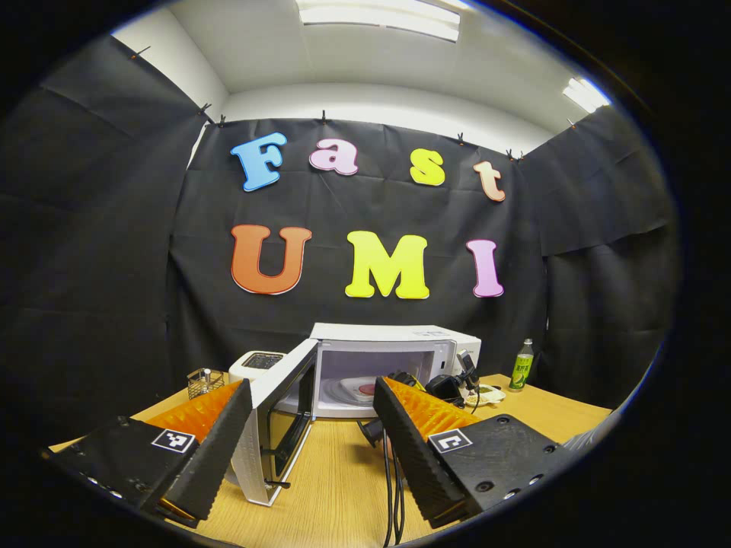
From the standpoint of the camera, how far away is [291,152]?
954 mm

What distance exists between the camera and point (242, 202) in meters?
0.875

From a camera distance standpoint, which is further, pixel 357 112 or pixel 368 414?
pixel 357 112

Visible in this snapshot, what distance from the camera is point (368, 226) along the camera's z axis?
3.160 feet

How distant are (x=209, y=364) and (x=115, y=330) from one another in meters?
0.421

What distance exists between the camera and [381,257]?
94.8 cm

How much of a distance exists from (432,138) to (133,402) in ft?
6.457

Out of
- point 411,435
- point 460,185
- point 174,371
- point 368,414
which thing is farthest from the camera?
point 460,185

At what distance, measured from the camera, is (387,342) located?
1.653 feet

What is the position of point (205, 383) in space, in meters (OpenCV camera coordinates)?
(-0.357, 0.295, 0.418)

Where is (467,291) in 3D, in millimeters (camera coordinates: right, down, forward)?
(435, 79, 970)

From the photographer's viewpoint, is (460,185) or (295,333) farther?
(460,185)

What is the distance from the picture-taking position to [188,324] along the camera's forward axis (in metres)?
0.761

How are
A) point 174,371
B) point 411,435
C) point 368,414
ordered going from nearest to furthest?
point 411,435, point 368,414, point 174,371

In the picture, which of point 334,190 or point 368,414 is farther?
point 334,190

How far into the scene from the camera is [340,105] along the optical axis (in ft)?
3.669

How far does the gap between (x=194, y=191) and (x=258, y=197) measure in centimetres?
31.1

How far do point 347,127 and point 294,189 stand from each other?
1.690 ft

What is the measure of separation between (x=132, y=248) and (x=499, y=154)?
188.4 cm

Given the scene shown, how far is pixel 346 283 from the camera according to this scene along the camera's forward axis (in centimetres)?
90.8

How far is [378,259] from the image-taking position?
0.944m

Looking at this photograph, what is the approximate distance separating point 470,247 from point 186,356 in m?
1.324

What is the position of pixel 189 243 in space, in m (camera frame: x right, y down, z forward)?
(-0.704, -0.149, 0.789)
